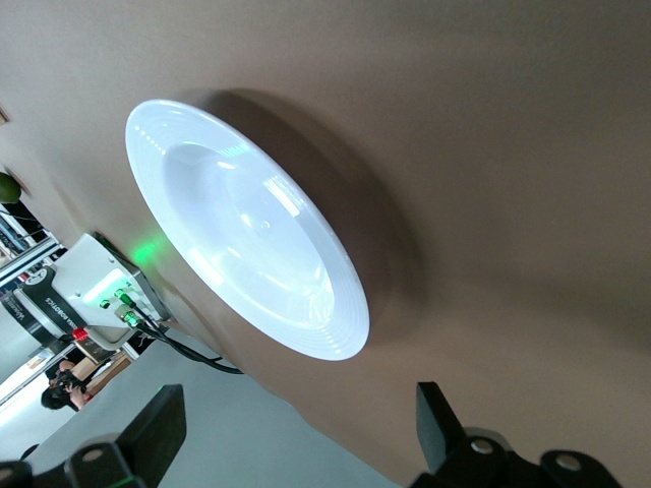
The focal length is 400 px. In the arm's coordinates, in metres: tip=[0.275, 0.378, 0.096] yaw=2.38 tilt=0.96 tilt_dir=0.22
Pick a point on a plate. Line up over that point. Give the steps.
Plate: pixel (238, 219)
Going straight down, the gripper lands at: (417, 247)
Error right in the image ≈ -0.143 m
Error up in the image ≈ -0.059 m, ignoring height (the point only appears above the landing spot because of the viewpoint)
Image right, in the arm's axes = (cos(yaw), sin(yaw)) = (cos(2.38), sin(2.38)) = (-0.724, 0.690)
Image up, in the arm's axes = (-sin(yaw), cos(yaw)) = (-0.690, -0.724)
Move = error right × image right + error up × image up = -0.143 × (-0.724, 0.690) + (-0.059) × (-0.690, -0.724) = (0.144, -0.056) m
Goal = tip + move = (0.275, 0.378) + (0.144, -0.056) = (0.419, 0.322) m
Length of the move = √(0.144² + (-0.056)²) = 0.155 m
Lined up to begin with (within 0.02 m)? 0.155 ≥ 0.02, so no
